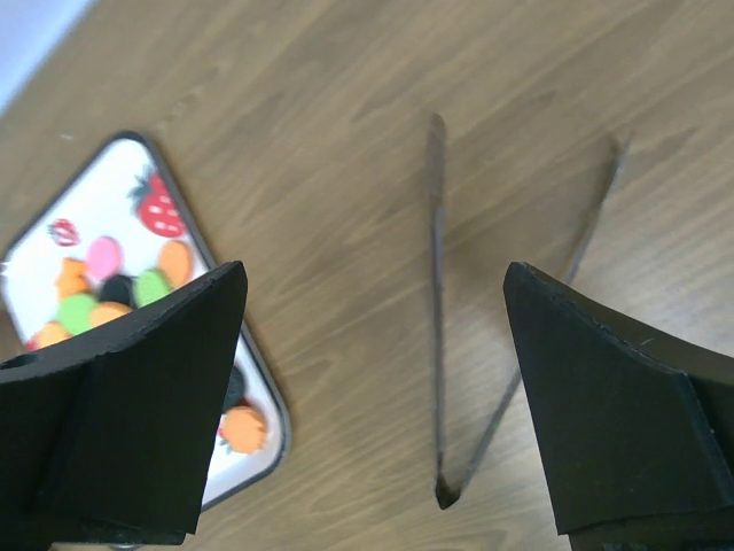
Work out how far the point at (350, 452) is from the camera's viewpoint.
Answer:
33.9 cm
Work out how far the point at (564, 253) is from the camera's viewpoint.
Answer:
30.2 cm
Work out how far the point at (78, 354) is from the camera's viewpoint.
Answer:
8.0 cm
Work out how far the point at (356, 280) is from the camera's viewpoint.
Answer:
35.4 cm
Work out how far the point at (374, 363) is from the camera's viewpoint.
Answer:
34.2 cm
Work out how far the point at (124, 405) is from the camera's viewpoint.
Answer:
8.2 cm
